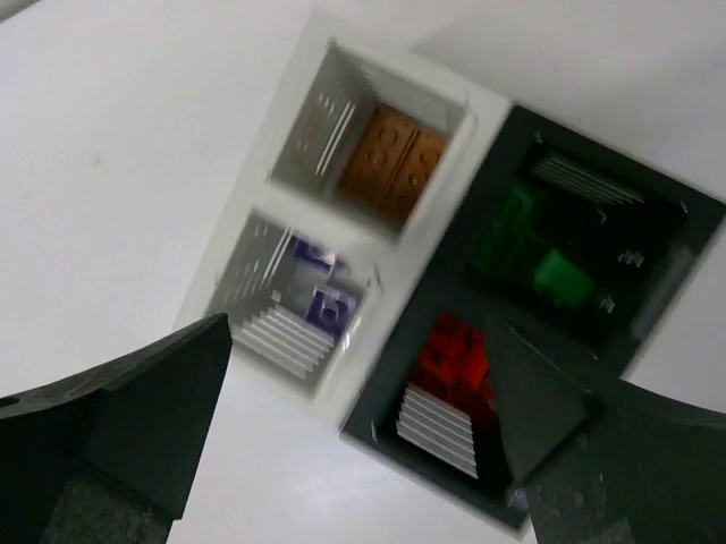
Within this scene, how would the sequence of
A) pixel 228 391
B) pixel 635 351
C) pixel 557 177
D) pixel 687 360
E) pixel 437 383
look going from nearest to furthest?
pixel 635 351 → pixel 557 177 → pixel 437 383 → pixel 687 360 → pixel 228 391

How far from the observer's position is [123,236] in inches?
15.37

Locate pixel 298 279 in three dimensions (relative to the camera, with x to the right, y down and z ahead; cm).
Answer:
(-5.7, 0.8, 34.2)

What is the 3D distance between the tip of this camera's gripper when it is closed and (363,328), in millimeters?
80

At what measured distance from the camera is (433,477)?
0.752ft

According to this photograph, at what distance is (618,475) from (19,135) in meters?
0.510

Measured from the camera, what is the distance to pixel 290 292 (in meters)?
0.342

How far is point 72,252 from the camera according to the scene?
15.78 inches

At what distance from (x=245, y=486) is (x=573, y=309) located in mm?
318

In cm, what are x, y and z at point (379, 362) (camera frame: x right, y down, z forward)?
(0.3, 4.8, 22.9)

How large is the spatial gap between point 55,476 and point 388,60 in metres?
0.201

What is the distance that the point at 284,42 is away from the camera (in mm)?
348

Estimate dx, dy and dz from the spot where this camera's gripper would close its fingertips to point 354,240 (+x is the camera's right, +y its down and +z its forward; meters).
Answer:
(-0.003, -0.033, 0.074)

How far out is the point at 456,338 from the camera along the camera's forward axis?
0.281 metres

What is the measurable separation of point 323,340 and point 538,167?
0.584ft

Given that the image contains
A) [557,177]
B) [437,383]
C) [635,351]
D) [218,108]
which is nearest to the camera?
[635,351]

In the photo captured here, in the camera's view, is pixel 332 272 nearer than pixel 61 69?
Yes

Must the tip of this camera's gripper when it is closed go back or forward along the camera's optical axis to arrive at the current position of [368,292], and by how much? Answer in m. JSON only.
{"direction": "forward", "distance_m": 0.081}

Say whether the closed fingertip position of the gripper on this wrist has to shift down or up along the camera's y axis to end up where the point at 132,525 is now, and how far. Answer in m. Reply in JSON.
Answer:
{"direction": "down", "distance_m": 0.034}

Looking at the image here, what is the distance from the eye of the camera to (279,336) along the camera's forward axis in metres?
0.288

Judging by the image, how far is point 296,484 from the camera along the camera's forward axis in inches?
15.19

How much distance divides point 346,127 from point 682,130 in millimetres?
234

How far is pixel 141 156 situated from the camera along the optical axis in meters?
0.380

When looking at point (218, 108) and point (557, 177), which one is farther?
point (218, 108)

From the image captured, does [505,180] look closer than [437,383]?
Yes

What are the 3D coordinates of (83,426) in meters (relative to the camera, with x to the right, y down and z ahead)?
(-0.049, 0.027, 0.075)

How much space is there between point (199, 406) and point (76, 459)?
0.050m
